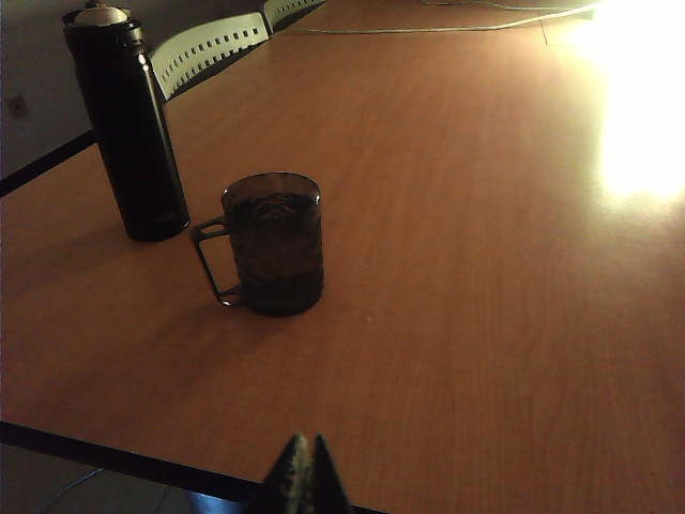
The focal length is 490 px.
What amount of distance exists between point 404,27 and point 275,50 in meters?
0.393

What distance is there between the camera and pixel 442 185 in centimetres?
60.0

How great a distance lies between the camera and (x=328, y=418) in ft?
1.088

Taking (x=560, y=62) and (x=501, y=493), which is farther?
(x=560, y=62)

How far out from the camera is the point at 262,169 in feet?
2.124

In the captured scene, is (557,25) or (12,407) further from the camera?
(557,25)

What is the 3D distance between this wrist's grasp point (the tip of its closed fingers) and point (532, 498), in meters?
0.243

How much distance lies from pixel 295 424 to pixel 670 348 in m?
0.291

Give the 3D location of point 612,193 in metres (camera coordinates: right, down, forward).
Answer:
(0.310, -0.073, 0.574)

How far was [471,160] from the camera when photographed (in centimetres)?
65.6

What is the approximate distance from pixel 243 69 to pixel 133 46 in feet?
2.194

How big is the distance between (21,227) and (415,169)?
0.465 meters

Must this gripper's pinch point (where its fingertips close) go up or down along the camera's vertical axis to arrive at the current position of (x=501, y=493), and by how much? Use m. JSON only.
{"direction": "down", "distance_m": 0.102}

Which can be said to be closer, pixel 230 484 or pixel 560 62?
pixel 230 484

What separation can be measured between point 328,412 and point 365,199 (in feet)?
0.983

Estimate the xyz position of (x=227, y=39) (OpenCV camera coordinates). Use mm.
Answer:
(-292, -520, 1176)

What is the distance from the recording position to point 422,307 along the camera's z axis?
41.9 centimetres

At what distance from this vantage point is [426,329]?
0.398 meters

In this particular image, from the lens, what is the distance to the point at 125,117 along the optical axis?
436mm

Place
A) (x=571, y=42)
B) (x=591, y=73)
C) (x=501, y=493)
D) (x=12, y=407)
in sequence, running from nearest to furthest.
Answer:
(x=501, y=493) < (x=12, y=407) < (x=591, y=73) < (x=571, y=42)

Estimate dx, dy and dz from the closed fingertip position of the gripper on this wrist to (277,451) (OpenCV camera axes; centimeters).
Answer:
(-3.6, 8.8, 21.6)

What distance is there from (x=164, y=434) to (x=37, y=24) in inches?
95.66

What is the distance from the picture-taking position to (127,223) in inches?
19.79

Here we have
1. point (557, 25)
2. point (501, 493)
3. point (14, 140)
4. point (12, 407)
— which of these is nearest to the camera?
point (501, 493)

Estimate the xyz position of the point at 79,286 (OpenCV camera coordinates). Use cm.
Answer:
(-24.8, 2.9, 45.1)

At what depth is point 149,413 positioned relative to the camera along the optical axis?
0.336 m

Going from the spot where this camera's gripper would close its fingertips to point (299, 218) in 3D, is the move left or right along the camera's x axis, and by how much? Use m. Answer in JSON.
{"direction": "left", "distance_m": 0.028}
